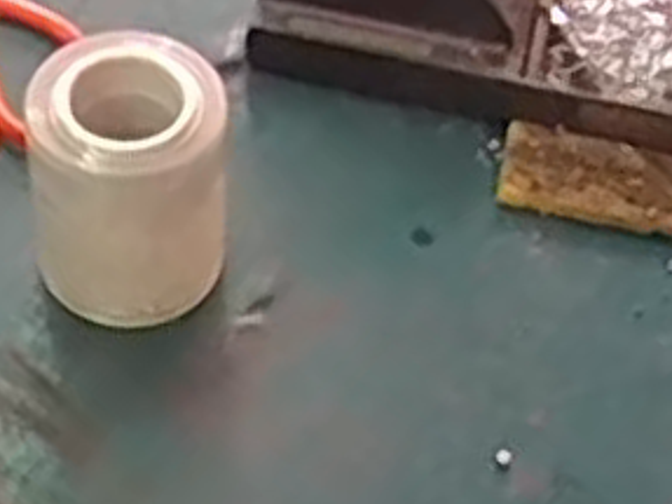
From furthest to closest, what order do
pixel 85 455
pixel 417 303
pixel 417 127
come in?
pixel 417 127 > pixel 417 303 > pixel 85 455

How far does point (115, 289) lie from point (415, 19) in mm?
135

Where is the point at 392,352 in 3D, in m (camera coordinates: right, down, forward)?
(0.015, 0.028, 0.416)

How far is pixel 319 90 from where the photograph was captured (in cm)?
47.6

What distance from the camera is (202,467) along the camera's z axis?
388 millimetres

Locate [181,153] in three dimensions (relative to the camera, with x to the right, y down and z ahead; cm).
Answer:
(-3.9, -2.5, 37.7)

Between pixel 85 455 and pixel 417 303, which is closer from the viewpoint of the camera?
pixel 85 455

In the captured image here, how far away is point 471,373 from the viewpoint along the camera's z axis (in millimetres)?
415

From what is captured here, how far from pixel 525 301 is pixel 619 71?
0.303 ft

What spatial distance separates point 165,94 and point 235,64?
0.310 feet

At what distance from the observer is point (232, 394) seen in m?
0.404

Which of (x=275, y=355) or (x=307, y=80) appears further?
(x=307, y=80)

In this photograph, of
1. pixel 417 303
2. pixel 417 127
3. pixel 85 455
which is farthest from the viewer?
pixel 417 127

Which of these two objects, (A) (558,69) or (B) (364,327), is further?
(A) (558,69)

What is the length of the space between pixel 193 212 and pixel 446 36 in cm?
12.3

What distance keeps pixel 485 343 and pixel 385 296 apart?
3.2 centimetres

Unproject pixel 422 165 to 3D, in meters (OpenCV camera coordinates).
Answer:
(0.027, -0.027, 0.463)

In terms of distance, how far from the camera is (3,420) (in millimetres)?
390

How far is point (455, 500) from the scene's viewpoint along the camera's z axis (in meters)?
0.390

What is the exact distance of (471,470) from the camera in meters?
0.396

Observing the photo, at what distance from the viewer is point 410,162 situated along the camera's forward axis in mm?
463

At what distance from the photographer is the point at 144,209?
1.239ft

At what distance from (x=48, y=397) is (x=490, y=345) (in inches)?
4.86
